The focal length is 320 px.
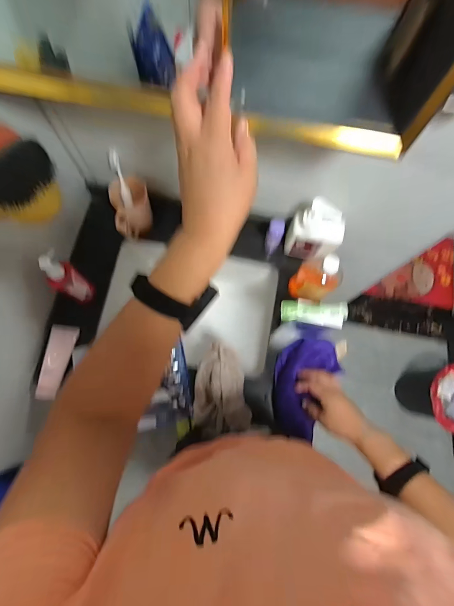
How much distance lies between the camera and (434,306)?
156.3cm

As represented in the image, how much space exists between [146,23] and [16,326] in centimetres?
92.1

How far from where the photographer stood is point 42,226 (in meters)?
0.62

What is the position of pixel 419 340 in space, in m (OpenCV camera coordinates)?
(0.955, 0.185, 1.561)

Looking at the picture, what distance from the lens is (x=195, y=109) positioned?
0.29 meters

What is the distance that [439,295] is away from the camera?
1.59 meters

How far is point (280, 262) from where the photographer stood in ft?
2.55

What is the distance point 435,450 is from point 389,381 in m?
0.34

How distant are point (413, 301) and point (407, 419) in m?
0.56

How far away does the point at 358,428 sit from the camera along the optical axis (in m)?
0.53

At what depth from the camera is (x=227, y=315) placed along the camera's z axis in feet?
2.80

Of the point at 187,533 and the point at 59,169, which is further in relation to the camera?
the point at 59,169

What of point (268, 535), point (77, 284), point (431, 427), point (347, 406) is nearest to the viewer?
point (268, 535)

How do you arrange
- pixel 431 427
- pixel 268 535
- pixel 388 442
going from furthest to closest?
pixel 431 427 > pixel 388 442 > pixel 268 535

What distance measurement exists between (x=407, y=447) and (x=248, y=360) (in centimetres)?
106.5

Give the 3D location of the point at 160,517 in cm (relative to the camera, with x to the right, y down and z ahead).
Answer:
(-5.0, 16.0, 23.6)

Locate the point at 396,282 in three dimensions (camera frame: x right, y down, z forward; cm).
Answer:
(85.4, -10.4, 158.8)

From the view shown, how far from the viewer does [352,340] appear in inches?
57.53

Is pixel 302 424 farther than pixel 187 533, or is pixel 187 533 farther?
pixel 302 424

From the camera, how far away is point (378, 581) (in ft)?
0.65

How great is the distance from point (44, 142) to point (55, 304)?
0.33 m

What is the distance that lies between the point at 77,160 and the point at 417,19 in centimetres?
62.0

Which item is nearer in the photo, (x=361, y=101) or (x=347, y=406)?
(x=361, y=101)
